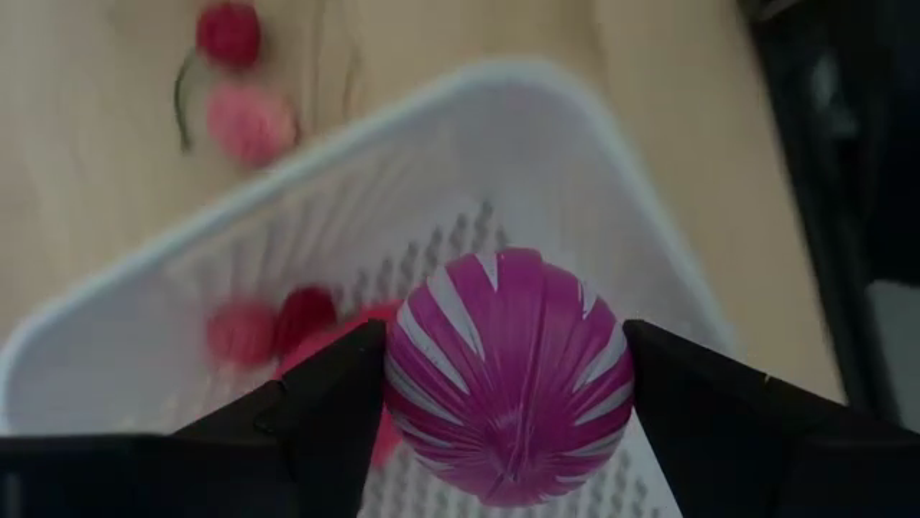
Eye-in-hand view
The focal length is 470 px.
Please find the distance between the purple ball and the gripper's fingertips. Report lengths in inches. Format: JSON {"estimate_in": 1.0}
